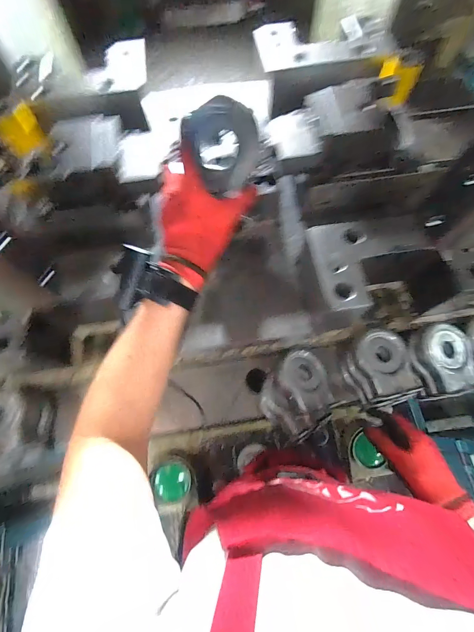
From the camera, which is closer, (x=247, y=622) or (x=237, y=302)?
(x=247, y=622)

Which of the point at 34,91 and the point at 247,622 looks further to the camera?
the point at 34,91

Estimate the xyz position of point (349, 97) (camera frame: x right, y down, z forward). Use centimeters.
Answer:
(17.4, -33.8, 45.7)

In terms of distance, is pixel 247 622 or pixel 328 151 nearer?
pixel 247 622

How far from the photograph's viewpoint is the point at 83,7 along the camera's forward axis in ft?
3.644

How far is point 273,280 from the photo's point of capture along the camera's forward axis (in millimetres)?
509

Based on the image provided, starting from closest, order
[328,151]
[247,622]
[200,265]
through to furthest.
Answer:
[247,622] < [200,265] < [328,151]

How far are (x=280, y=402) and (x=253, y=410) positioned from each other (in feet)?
0.219

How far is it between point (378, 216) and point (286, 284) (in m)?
0.184

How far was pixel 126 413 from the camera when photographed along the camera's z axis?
0.285 metres

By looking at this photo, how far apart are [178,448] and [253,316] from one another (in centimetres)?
28.3

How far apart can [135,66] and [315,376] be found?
0.661m

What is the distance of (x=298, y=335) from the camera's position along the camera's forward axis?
51.4 cm

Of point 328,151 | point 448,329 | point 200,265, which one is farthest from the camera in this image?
point 448,329

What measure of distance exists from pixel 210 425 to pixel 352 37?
0.805 meters

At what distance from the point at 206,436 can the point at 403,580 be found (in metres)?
0.412

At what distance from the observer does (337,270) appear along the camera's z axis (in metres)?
0.409

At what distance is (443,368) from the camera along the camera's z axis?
508mm

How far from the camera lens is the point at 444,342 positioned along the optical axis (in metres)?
0.519

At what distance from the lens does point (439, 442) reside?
2.465 ft

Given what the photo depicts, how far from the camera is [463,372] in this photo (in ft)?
1.653

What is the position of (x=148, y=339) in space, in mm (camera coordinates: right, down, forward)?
(-89, 24, 297)

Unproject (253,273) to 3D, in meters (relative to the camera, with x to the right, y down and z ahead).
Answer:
(0.027, -0.073, 0.506)
